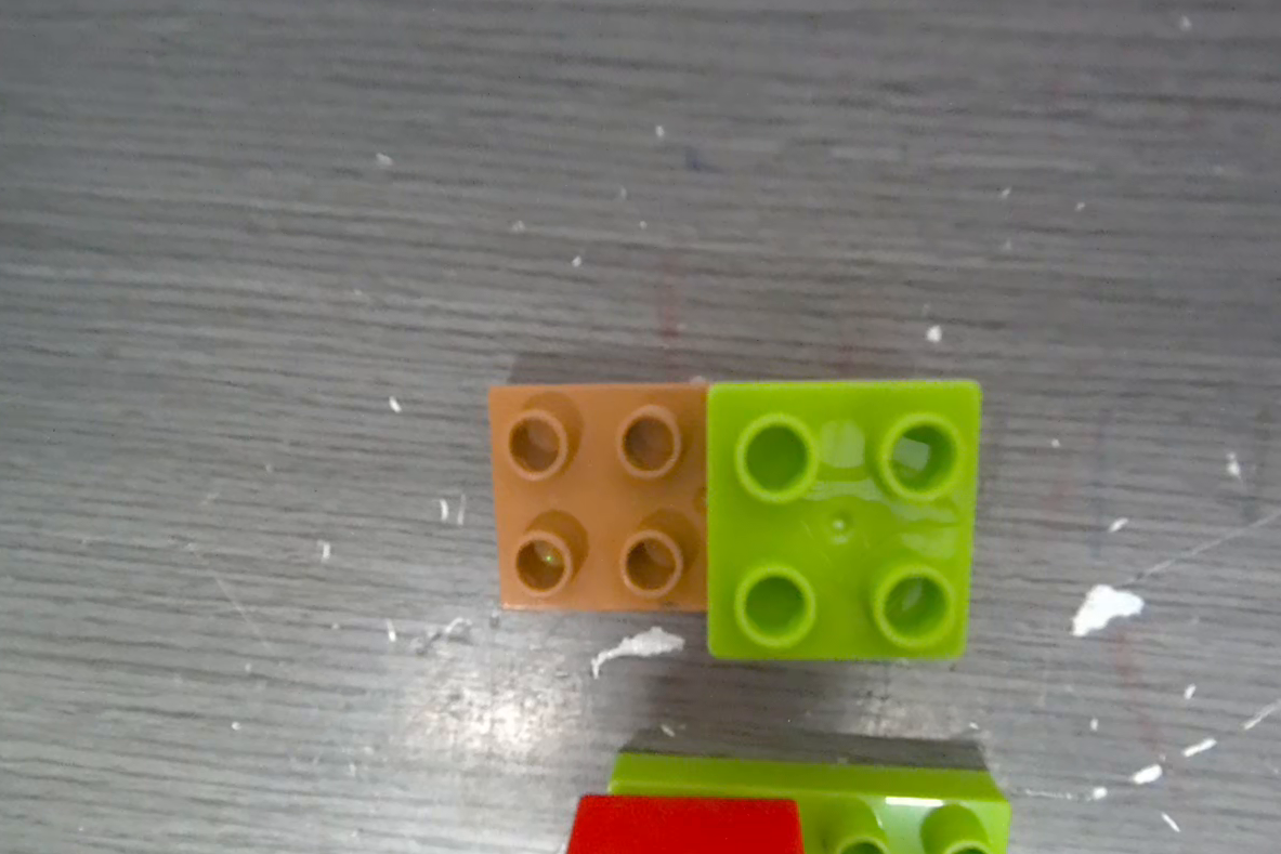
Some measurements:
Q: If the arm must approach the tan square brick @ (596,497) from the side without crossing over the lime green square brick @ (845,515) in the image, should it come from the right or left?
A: Left
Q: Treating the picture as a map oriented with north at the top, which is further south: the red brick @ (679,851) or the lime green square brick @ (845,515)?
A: The red brick
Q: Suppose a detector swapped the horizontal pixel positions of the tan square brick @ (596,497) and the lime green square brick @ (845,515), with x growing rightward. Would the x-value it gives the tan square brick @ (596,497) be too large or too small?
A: Too large
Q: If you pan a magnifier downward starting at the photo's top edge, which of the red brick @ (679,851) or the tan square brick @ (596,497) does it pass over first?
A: The tan square brick
